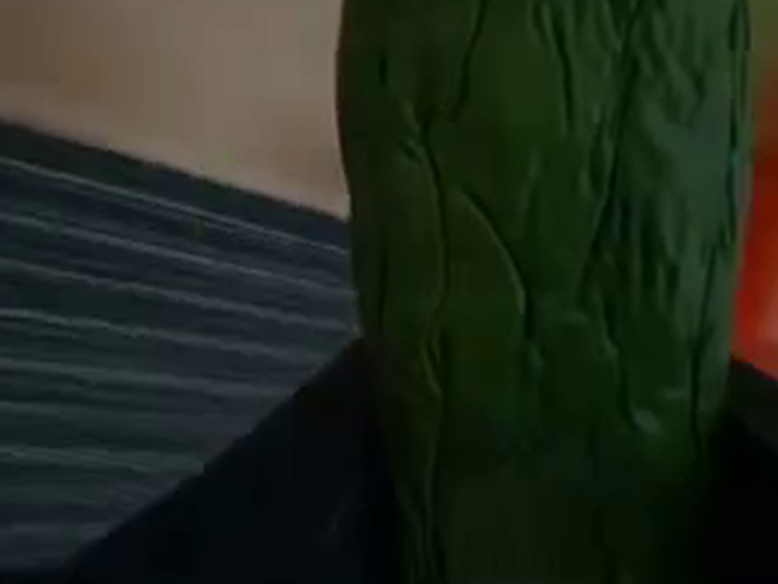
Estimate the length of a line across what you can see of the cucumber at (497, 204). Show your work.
True size ≈ 3.0 cm
Edge pixels: (351, 202), (737, 209)
Apparent size = √((737 − 351)² + (209 − 202)²) = 386 px
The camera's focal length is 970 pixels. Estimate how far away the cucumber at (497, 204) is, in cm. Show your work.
Distance from the camera = focal length × true size / apparent size = 970 × 3.0 / 386 = 7.5 cm
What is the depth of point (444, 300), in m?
0.07
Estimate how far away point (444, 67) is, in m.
0.07
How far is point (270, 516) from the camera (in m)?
0.07
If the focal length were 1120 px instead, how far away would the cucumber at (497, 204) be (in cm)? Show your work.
Distance from the camera = focal length × true size / apparent size = 1120 × 3.0 / 386 = 8.7 cm
